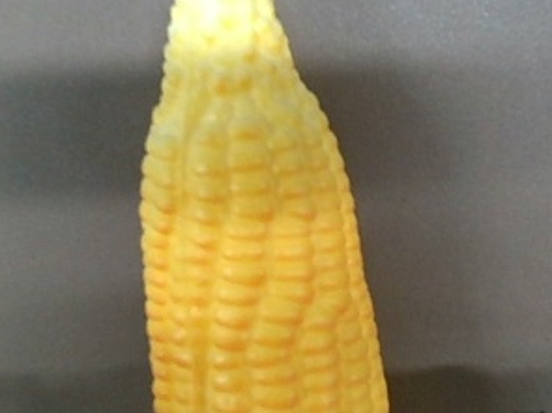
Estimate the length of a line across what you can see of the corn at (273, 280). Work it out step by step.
True size ≈ 4.2 cm
Endpoints: (149, 295), (362, 271)
Size in the image = √((362 - 149)² + (295 - 271)²) = 214 px
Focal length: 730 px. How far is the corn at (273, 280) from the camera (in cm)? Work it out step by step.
Depth = focal length × true size / size in the image = 730 × 4.2 / 214 = 14.3 cm
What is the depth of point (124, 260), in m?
0.165
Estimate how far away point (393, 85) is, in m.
0.156
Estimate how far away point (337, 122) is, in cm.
15.8
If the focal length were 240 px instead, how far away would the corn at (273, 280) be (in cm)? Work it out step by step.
Depth = focal length × true size / size in the image = 240 × 4.2 / 214 = 4.7 cm
